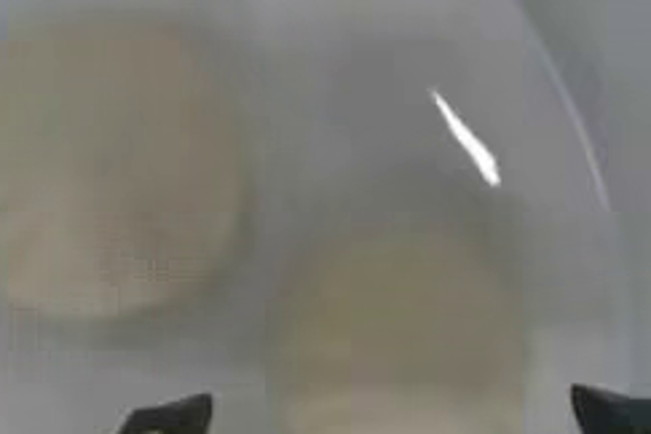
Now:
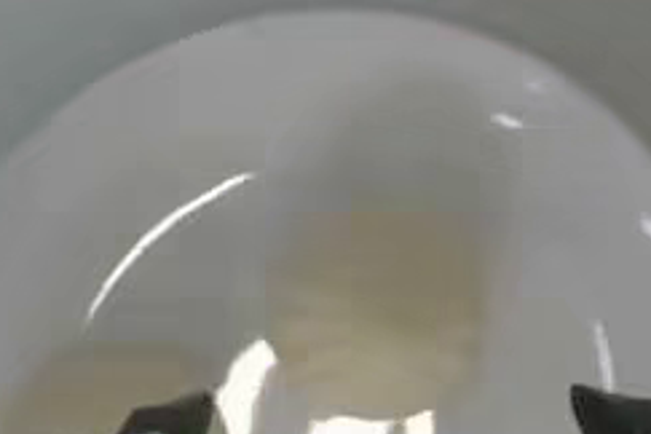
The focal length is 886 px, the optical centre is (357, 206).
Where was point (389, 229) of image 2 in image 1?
[91, 62]
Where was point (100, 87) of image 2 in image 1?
out of view
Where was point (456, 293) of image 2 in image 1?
[205, 131]
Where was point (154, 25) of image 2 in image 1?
out of view
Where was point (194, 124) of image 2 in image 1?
out of view
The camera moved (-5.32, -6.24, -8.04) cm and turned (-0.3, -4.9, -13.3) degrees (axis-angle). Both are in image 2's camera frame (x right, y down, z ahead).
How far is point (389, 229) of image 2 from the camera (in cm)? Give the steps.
Match in image 1: (91, 62)
Lens distortion: small
With the camera's turn undone = (91, 62) rotated by (0.3, 4.9, 13.3) degrees = (210, 13)
Parallax in y = 13 - 229 = -216 px
Pixels from centre = 13 - 206 = -193 px
Depth = (focal length * move down - pixels from centre * move ahead) / parallax = (886 * (-6.24) - (-193) * (-8.04)) / (-216) = (-5528.64 - 1551.72) / (-216) = -7080.36 / (-216) = 32.8 cm
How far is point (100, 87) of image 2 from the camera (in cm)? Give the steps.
Match in image 1: out of view, so can't triangulate
Depth by eye ≈ 30.1 cm
